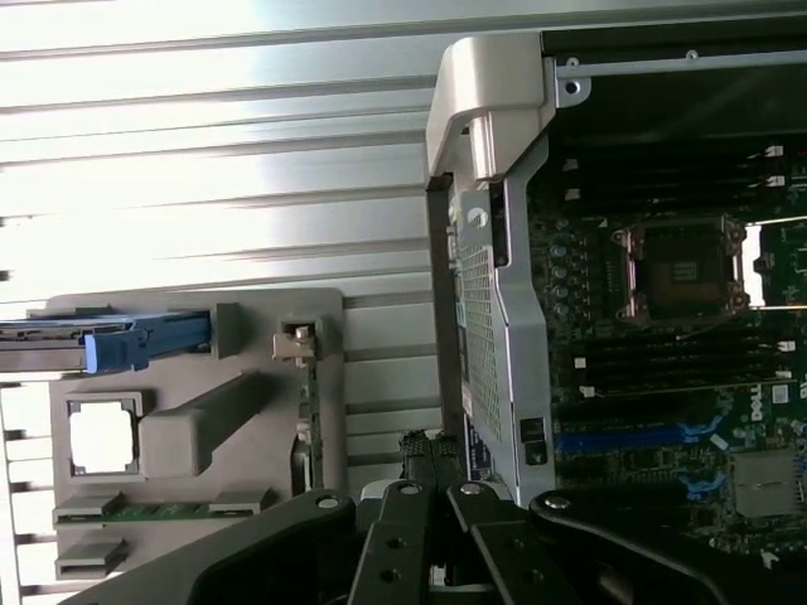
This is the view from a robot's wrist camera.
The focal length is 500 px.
| the processor socket @ x=682, y=264 width (cm) | 8.3 |
| range to the processor socket @ x=682, y=264 (cm) | 35.2 |
